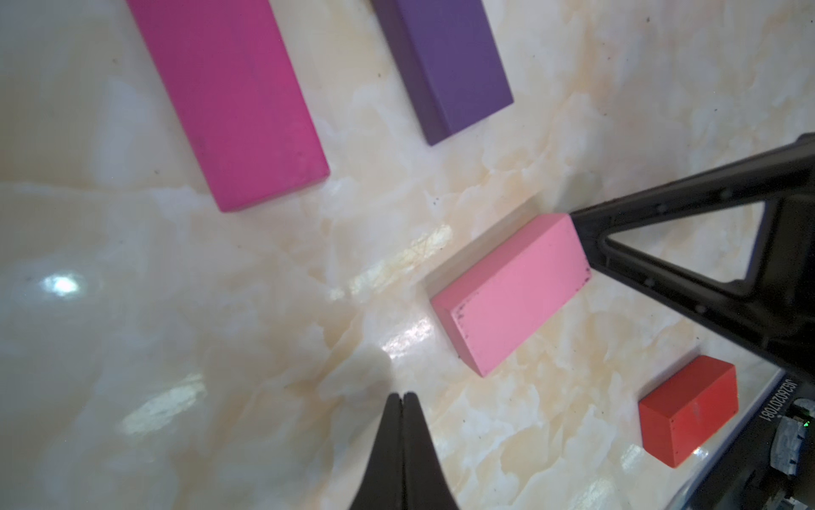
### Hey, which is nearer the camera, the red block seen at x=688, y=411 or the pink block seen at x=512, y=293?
The pink block.

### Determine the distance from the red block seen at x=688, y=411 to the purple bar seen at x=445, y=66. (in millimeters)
Approximately 197 mm.

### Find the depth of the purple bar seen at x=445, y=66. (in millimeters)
Approximately 86 mm.

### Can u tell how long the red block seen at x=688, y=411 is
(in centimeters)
Approximately 6.6 cm.

